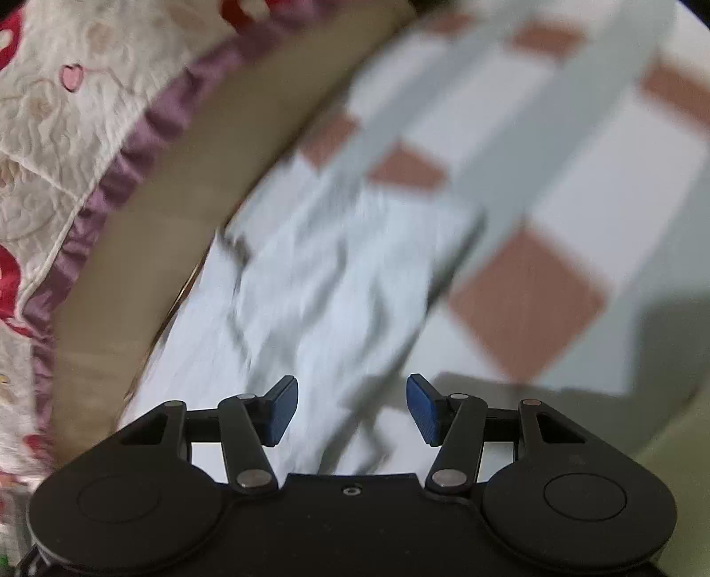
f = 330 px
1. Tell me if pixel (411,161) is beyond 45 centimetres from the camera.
No
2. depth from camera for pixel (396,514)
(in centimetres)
I'd estimate 4.7 centimetres.
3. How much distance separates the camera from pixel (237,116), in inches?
12.6 inches or so.
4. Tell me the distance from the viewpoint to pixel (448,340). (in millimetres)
Roughly 164 millimetres.
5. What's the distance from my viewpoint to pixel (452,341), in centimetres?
16.2 centimetres, roughly.
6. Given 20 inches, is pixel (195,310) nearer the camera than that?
Yes
